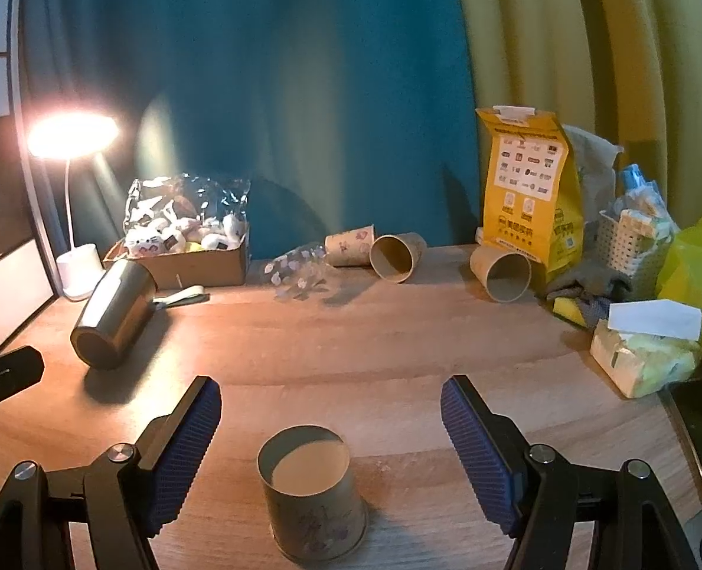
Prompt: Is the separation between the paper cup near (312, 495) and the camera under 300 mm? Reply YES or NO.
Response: YES

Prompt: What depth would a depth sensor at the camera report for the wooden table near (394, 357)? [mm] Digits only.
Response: 394

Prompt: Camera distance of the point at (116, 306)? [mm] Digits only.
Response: 382

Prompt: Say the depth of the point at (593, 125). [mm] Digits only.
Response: 551

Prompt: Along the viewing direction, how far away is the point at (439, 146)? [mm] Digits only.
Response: 602

